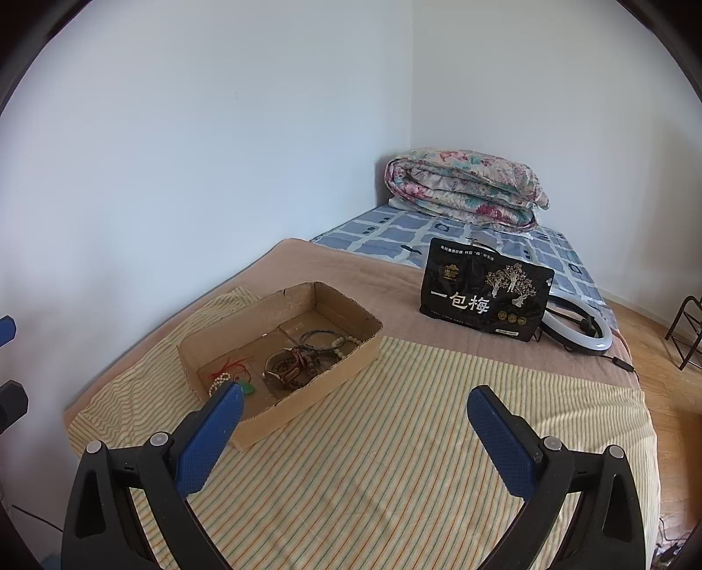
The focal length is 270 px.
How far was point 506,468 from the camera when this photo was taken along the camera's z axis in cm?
6.8

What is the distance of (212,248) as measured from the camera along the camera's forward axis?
1.769ft

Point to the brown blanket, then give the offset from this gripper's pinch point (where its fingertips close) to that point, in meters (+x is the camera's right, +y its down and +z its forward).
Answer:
(395, 307), offset (0.081, -0.031, 0.398)

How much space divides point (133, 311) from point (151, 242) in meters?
0.139

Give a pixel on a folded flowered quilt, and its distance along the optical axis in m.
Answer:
[465,188], 1.029 m

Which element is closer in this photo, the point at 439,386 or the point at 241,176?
the point at 439,386

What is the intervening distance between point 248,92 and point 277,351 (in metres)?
0.575

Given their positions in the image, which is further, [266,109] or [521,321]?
[266,109]

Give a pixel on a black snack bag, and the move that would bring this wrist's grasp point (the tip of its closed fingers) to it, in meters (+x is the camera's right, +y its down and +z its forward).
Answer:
[485,296], offset (0.235, -0.052, 0.315)

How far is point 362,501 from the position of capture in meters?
0.229

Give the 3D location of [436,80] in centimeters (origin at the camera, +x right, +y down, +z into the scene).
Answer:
(49.3, -132.4, 112.7)

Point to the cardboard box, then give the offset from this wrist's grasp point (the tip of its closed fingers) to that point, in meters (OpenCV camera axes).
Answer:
[307, 394], offset (-0.055, 0.069, 0.172)

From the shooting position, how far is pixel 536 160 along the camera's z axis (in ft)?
3.663

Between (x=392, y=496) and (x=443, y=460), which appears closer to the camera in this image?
(x=392, y=496)

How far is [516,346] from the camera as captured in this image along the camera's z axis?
16.98 inches

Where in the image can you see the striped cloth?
(417, 438)

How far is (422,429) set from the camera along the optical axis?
11.94 inches

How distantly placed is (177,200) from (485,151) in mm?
1549

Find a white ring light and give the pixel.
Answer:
(583, 329)

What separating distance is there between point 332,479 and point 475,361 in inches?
11.09

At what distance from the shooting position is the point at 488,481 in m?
0.235

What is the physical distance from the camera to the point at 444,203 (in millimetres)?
1094

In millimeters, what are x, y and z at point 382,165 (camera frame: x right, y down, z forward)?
(144, -680, 1190)
